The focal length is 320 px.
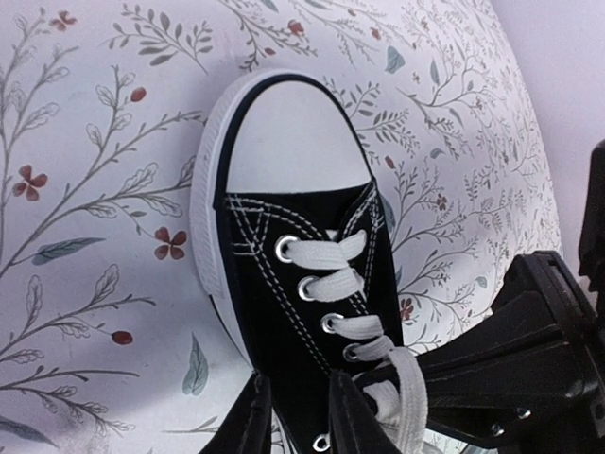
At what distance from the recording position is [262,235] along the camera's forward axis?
0.103 meters

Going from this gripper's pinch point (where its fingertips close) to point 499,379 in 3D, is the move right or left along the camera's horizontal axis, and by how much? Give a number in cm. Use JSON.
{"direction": "right", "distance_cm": 6.6}

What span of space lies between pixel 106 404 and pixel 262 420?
7.4cm

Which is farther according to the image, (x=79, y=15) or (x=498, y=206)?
(x=498, y=206)

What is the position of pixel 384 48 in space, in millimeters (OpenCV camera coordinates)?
(63, -131, 213)

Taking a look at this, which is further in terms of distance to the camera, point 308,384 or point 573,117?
point 573,117

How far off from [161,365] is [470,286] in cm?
23.8

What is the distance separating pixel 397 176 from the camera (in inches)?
7.89

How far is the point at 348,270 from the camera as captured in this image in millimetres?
112

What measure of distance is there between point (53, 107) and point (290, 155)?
0.098 meters

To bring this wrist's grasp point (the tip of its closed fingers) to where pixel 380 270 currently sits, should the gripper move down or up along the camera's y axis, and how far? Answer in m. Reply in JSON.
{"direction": "up", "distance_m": 0.029}

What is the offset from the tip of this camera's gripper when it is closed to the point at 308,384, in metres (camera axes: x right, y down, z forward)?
(0.003, 0.010, 0.019)

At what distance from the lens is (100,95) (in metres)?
0.108

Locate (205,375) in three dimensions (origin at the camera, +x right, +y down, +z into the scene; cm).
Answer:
(-4.0, 6.5, 12.2)

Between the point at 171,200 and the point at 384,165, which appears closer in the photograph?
the point at 171,200

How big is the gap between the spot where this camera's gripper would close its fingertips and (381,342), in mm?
39

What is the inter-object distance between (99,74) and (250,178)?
0.274ft

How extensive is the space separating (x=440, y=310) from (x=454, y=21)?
1.097 ft

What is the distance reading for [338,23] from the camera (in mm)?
190

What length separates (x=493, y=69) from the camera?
36.0 cm

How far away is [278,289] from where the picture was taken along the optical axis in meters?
0.108

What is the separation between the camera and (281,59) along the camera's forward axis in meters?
0.160

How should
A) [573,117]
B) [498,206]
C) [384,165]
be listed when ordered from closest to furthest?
[384,165] → [498,206] → [573,117]

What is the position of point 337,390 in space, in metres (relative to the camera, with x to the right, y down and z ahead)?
(0.010, 0.047, 0.082)

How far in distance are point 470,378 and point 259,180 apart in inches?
3.86

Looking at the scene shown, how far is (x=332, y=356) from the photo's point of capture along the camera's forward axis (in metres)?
0.117

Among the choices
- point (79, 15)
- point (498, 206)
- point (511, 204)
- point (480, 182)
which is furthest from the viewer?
point (511, 204)
